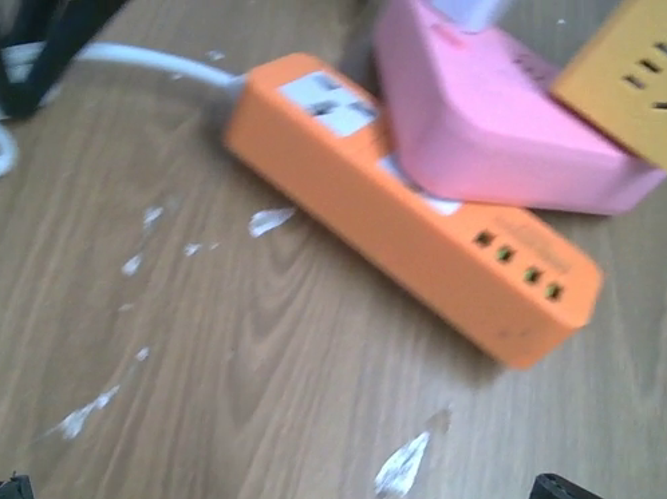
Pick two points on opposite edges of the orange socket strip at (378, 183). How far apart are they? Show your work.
Real size ≈ 15.1 cm
Edges: (245, 82), (573, 331)
Size in the image = sqrt((573 - 245)^2 + (331 - 82)^2) = 412 px
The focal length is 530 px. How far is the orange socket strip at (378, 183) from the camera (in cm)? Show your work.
Depth = focal length * real size / size in the image = 530 * 15.1 / 412 = 19.4 cm
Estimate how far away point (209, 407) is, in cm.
20.3
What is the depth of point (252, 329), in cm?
21.5
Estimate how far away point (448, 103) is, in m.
0.178
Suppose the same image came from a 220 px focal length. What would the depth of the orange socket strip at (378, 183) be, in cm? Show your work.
Depth = focal length * real size / size in the image = 220 * 15.1 / 412 = 8.1 cm
